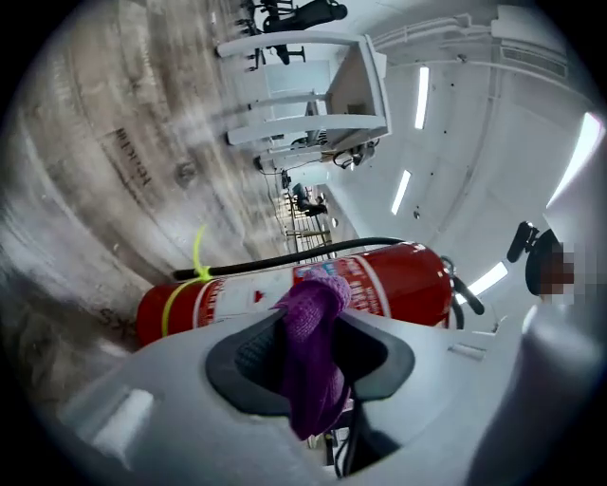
Q: Which is nearer to the camera, would you say: the surface at (184, 276) or the surface at (208, 174)?
A: the surface at (184, 276)
Q: How far does the camera sit from the surface at (302, 122)?
A: approximately 50.4 centimetres
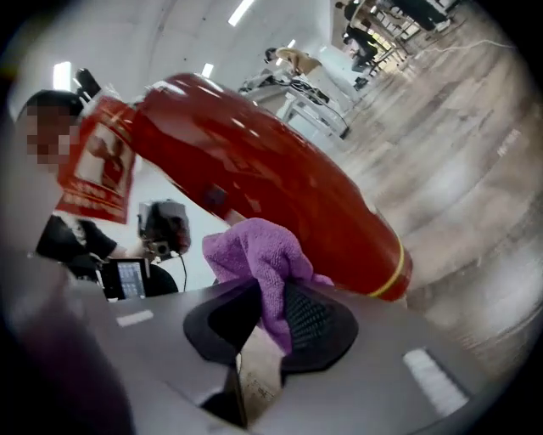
Q: Which is nearer to the camera, would you say: the surface at (158, 184) or the surface at (342, 157)?
A: the surface at (342, 157)
Q: How far does the camera sit from the surface at (385, 161)?
A: approximately 30.9 centimetres
